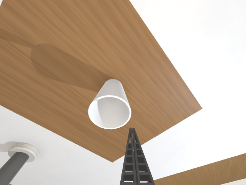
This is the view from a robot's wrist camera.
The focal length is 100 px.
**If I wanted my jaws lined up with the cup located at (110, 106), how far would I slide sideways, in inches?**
Approximately 1.7in to the left.

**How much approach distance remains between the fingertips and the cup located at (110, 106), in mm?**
That'd be 93mm.

